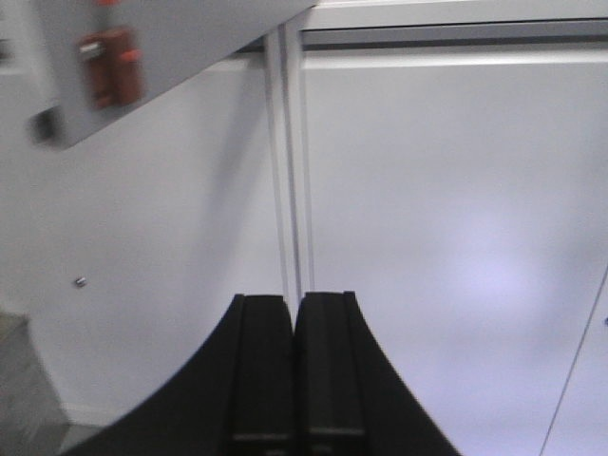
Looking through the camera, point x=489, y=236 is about twenty-six inches away.
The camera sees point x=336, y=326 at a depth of four inches.
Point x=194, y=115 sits twenty-five inches from the camera.
